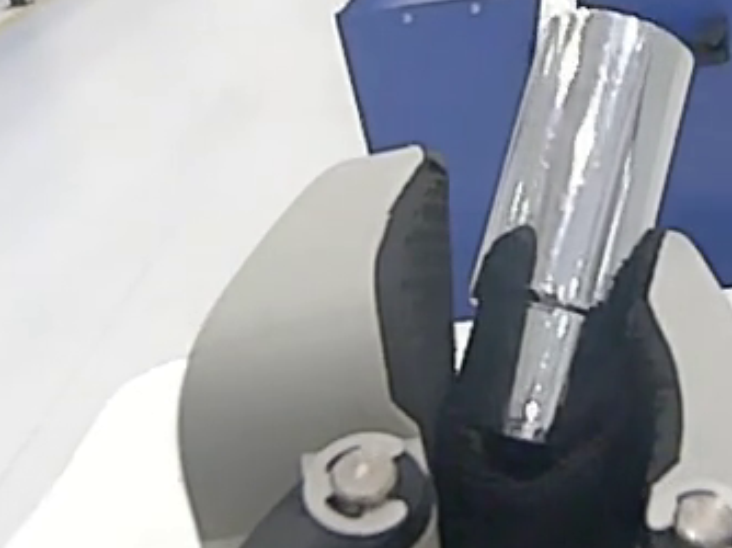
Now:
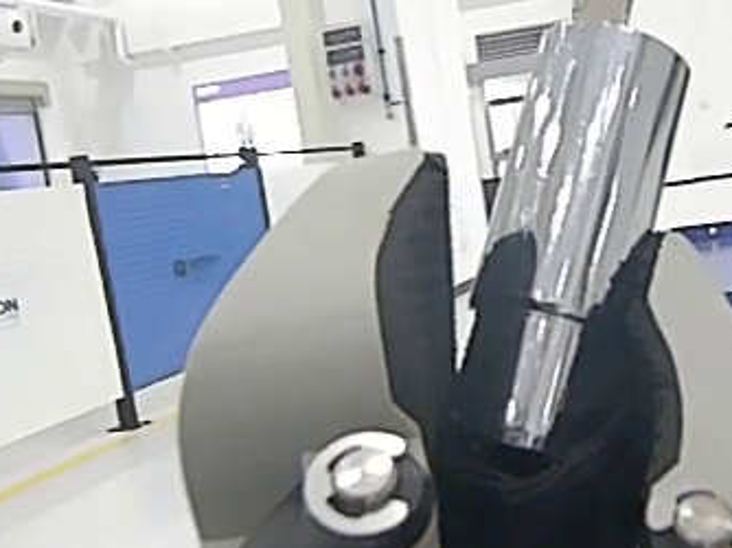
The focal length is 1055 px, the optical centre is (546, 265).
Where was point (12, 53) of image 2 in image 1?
out of view
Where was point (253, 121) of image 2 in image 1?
out of view
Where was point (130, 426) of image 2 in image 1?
out of view
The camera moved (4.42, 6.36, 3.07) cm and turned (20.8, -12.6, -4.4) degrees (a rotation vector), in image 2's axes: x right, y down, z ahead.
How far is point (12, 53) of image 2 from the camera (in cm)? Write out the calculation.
Same point in image 1: out of view, so can't triangulate
Depth by eye: about 721.4 cm
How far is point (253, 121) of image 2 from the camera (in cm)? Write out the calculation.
Same point in image 1: out of view, so can't triangulate
Depth by eye: about 726.1 cm
